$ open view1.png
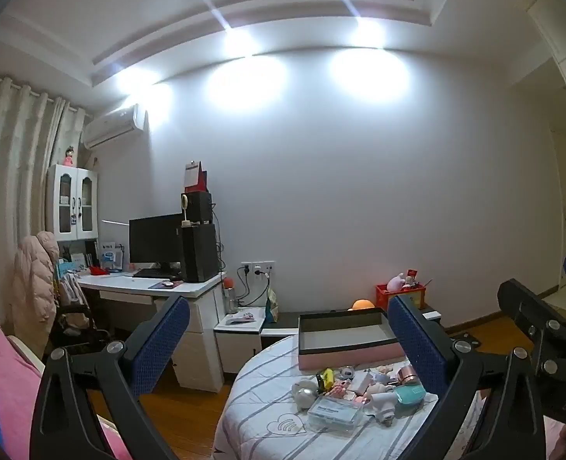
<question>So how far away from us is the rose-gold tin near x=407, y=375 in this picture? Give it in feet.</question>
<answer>around 1.2ft</answer>
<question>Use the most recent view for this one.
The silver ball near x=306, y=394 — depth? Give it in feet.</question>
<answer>around 1.2ft</answer>
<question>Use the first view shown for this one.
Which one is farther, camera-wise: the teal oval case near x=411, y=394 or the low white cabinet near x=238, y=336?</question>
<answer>the low white cabinet</answer>
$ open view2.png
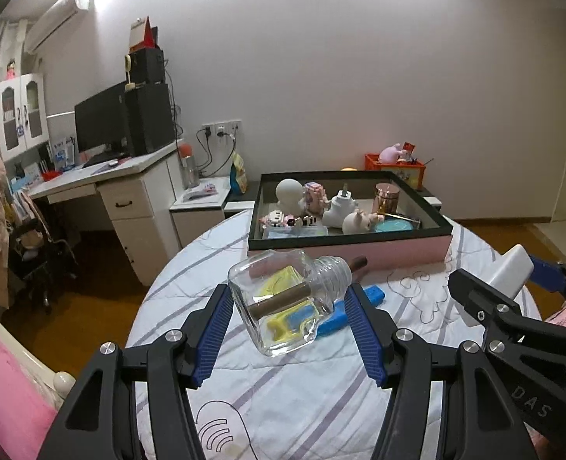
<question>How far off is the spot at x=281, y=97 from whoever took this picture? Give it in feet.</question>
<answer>around 3.9ft</answer>
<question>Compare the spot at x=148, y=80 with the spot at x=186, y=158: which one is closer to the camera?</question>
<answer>the spot at x=148, y=80</answer>
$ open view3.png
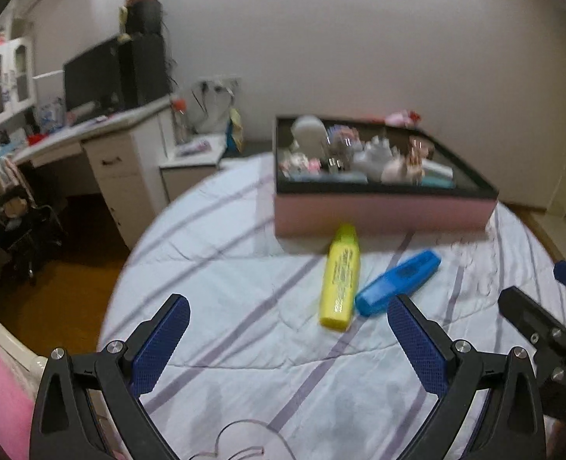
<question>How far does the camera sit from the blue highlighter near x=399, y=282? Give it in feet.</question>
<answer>around 0.6ft</answer>
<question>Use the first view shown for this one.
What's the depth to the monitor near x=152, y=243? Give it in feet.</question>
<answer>around 5.4ft</answer>
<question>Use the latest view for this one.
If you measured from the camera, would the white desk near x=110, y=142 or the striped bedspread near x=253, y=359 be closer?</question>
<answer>the striped bedspread</answer>
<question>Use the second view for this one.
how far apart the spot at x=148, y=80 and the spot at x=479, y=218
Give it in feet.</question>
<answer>around 8.4ft</answer>
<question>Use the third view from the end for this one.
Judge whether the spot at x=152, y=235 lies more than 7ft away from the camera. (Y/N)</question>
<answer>N</answer>
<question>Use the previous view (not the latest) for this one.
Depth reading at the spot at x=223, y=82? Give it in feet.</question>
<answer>around 3.7ft</answer>
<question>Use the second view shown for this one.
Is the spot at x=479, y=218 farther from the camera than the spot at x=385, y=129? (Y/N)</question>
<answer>Y</answer>
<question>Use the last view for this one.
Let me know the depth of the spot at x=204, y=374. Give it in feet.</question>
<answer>around 0.4ft</answer>
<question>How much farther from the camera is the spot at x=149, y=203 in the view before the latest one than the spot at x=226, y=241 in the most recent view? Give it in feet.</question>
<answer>2.4ft</answer>
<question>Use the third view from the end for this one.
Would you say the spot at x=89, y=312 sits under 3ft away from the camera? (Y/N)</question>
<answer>N</answer>
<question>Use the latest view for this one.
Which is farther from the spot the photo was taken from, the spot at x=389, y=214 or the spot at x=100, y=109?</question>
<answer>the spot at x=100, y=109</answer>
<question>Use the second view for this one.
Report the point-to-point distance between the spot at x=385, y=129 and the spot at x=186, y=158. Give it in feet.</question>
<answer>around 3.9ft</answer>
